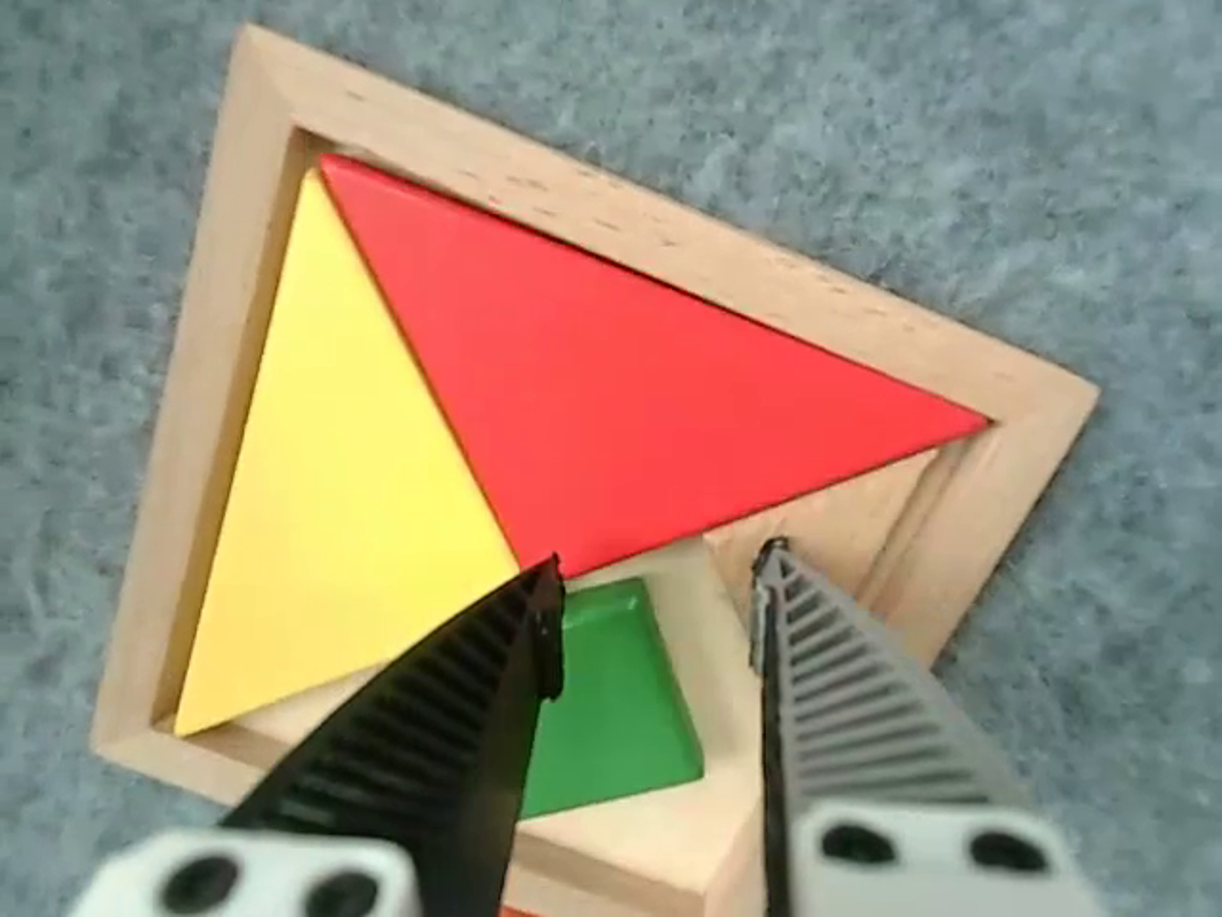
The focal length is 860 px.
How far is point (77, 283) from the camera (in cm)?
13.1
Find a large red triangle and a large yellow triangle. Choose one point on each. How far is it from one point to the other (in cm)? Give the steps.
Large red triangle: at (631, 404), depth ≈ 11.9 cm
Large yellow triangle: at (344, 497), depth ≈ 12.8 cm
Difference across the image ≈ 4.4 cm
Depth difference = 12.8 − 11.9 = 0.9 cm
Total distance = √(difference across the image² + depth difference²) = √(4.4² + 0.9²) = 4.5 cm
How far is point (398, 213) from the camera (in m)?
0.113
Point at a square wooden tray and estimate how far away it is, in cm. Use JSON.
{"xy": [995, 411], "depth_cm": 11.6}
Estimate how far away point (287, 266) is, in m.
0.117
